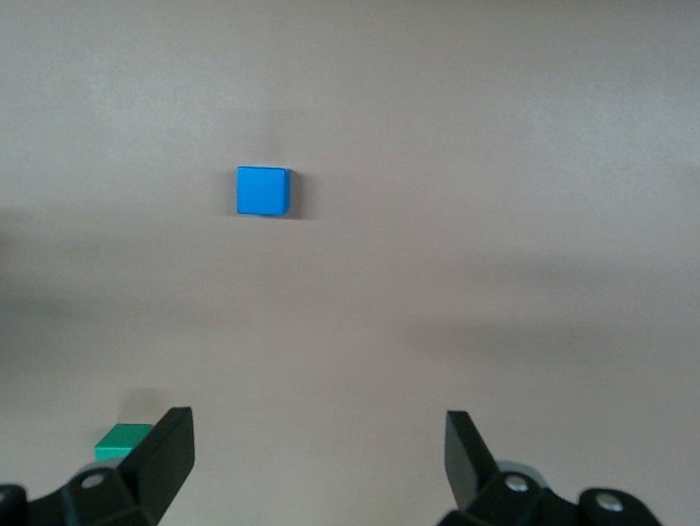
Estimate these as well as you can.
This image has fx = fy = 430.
### Camera-wise, the spot at x=3, y=362 or the spot at x=216, y=23, which is closer?
(A) the spot at x=216, y=23
(B) the spot at x=3, y=362
(A)

### Camera-to-blue block near x=263, y=192 range?
(A) 44 centimetres
(B) 70 centimetres
(A)

### So how far away from us is the spot at x=680, y=508 in this picture?
(A) 22 centimetres
(B) 56 centimetres
(C) 89 centimetres
(D) 36 centimetres
(B)

